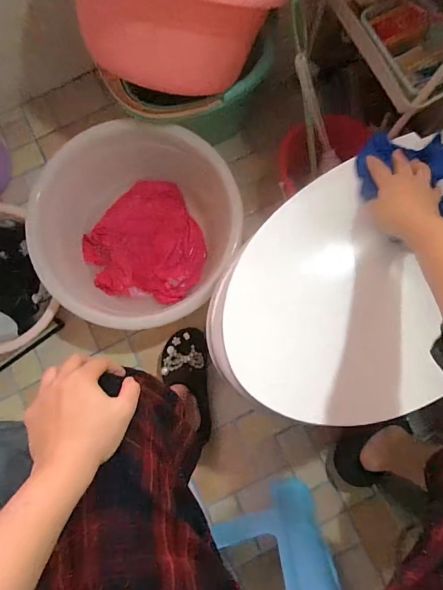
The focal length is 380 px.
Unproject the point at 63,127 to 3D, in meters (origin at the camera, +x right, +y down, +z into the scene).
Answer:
(-0.467, -0.497, 1.117)

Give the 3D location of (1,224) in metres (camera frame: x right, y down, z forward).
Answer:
(-0.564, -0.180, 0.966)

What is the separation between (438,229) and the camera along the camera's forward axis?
387mm

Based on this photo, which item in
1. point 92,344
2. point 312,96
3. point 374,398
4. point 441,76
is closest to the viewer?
point 374,398

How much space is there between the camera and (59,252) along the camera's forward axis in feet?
2.790

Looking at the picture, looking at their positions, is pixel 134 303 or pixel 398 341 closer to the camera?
pixel 398 341

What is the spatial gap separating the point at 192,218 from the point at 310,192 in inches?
18.02

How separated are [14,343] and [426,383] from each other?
0.893 m

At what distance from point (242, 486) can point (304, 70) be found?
947 millimetres

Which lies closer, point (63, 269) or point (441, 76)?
point (441, 76)

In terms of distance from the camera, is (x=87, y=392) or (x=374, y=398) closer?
(x=87, y=392)

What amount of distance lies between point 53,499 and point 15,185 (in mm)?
945

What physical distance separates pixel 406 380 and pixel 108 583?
42.2cm

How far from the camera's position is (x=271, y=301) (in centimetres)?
57.1

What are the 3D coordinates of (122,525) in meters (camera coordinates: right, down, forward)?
(-0.097, 0.226, 0.369)

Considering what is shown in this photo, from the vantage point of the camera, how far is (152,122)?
86.9 cm

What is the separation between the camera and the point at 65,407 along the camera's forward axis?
0.365 m

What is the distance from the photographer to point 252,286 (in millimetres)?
563

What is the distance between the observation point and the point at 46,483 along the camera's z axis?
31.2 centimetres

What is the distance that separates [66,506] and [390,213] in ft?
1.468

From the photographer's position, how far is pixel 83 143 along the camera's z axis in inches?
35.16

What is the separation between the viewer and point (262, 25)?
2.432ft

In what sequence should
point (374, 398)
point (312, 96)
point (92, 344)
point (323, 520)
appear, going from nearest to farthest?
point (374, 398) < point (312, 96) < point (323, 520) < point (92, 344)
